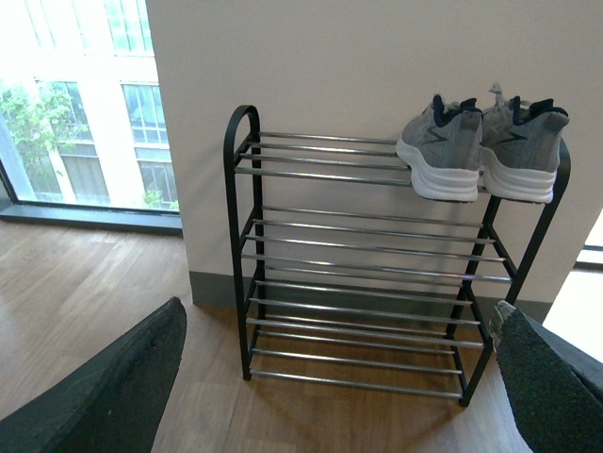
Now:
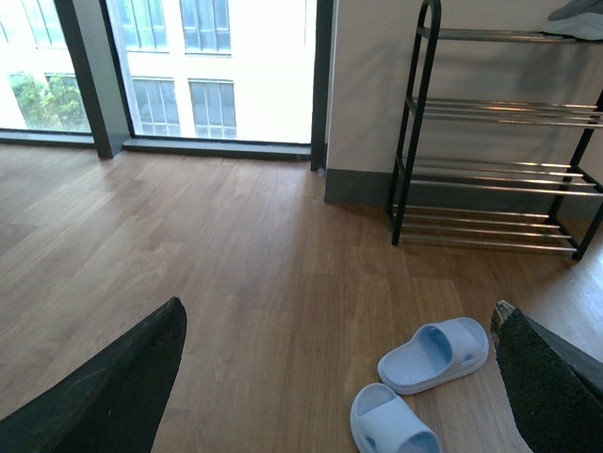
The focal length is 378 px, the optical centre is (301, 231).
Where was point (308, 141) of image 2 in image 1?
hidden
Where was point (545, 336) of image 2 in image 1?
on the gripper
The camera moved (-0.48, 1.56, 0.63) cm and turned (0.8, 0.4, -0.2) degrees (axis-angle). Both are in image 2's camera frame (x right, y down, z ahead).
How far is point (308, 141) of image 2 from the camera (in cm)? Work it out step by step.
In image 1: hidden, so can't triangulate
Depth by eye ≈ 166.2 cm
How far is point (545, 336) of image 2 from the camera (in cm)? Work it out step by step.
In image 1: it moves with the camera, so can't triangulate
Depth by eye ≈ 8.2 cm
